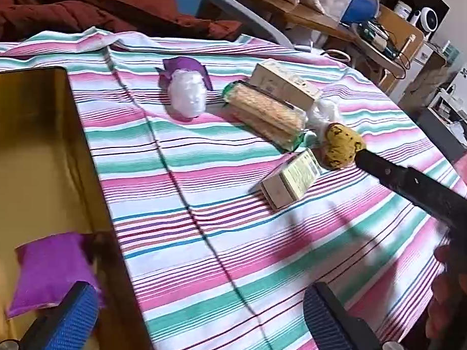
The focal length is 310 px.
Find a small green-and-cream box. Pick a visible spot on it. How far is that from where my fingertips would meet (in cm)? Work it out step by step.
Where the fingertips would meet: at (199, 279), depth: about 13.1 cm
Small green-and-cream box: at (291, 182), depth: about 26.6 cm
Ahead = object depth - fingertip depth = 26.6 - 13.1 = 13.5 cm
Right of the fingertips: about 8.1 cm
Down from the fingertips: about -4.9 cm
Total distance = sqrt(ahead^2 + right^2 + down^2) = sqrt(13.5^2 + 8.1^2 + (-4.9)^2) = 16.5 cm
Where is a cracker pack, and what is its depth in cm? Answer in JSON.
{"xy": [266, 116], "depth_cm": 34.9}
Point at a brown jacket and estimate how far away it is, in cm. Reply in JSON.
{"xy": [66, 7], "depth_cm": 44.5}
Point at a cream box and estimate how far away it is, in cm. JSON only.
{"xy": [283, 83], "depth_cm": 40.2}
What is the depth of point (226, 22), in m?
0.69
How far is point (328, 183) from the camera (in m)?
0.35
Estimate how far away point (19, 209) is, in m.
0.20
